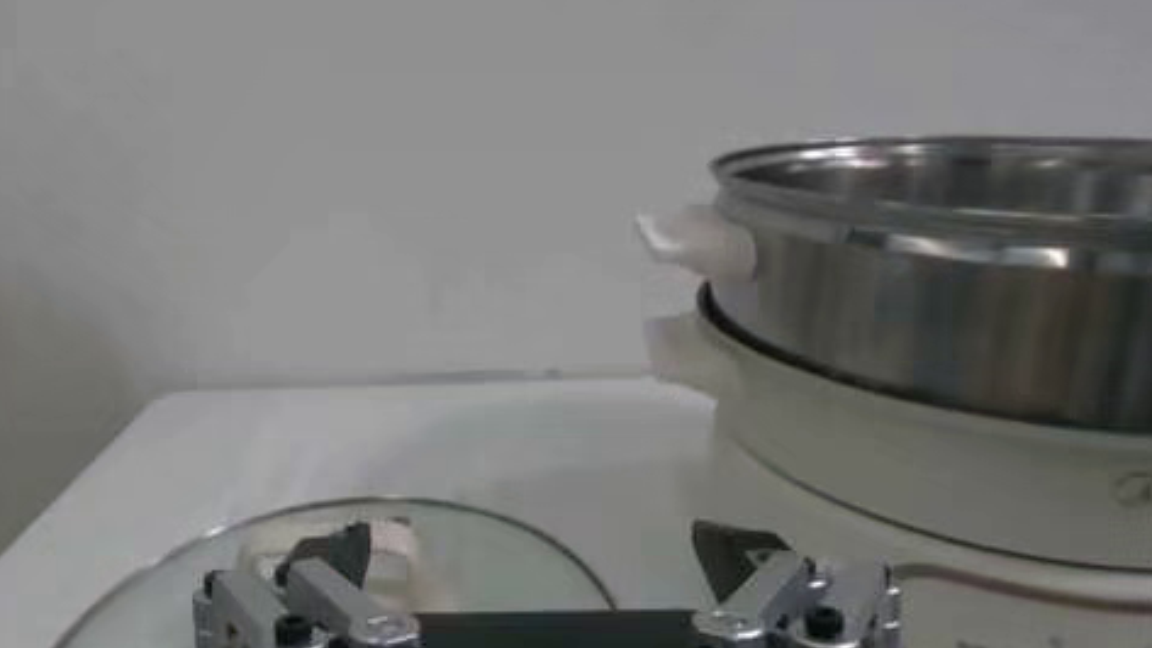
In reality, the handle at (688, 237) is 1.9 inches wide.
